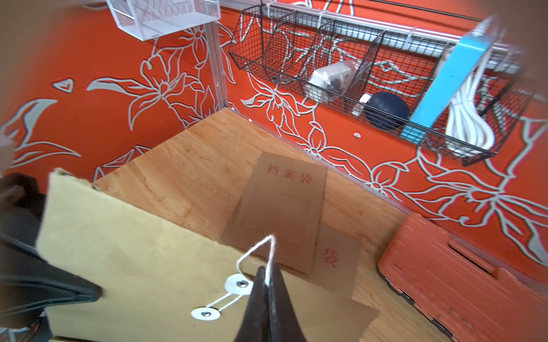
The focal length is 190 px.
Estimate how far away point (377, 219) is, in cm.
54.5
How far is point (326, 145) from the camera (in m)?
0.68
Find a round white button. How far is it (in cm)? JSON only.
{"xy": [204, 314], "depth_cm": 16.2}
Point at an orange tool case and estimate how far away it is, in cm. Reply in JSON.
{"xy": [474, 301], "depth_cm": 37.5}
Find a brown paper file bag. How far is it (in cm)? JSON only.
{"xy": [160, 270], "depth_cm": 12.9}
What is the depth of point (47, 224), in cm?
10.7
